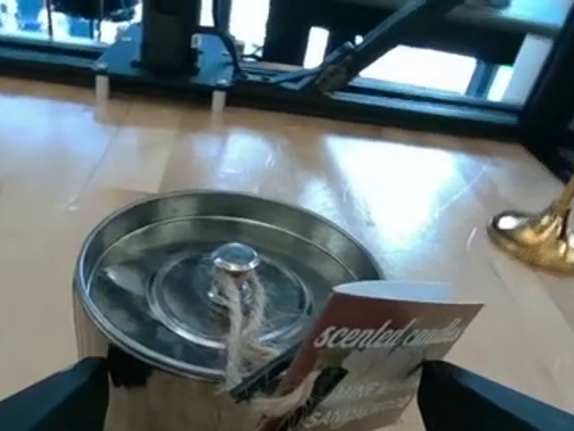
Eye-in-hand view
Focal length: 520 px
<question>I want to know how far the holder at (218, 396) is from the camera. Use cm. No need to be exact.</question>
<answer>10 cm</answer>
